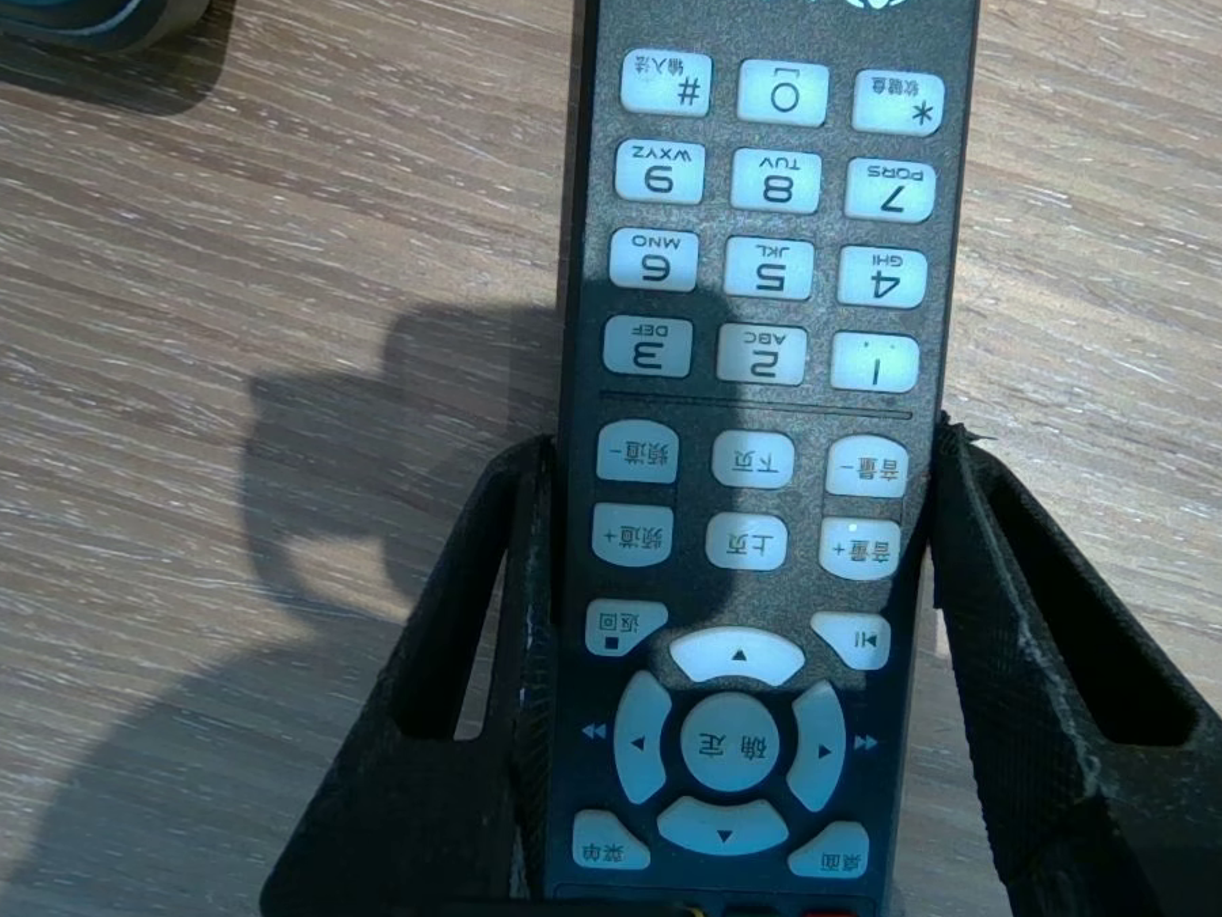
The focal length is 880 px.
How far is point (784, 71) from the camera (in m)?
0.106
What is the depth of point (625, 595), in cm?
11.1
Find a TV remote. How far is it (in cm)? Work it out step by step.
Pixel: (767, 245)
Endpoints: (559, 437), (928, 466)
Span in pixels = sqrt((928 - 559)^2 + (466 - 437)^2) = 370 px
Real span: about 4.7 cm
Depth = focal length * real span / span in pixels = 880 * 4.7 / 370 = 11.2 cm
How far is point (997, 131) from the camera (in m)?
0.128
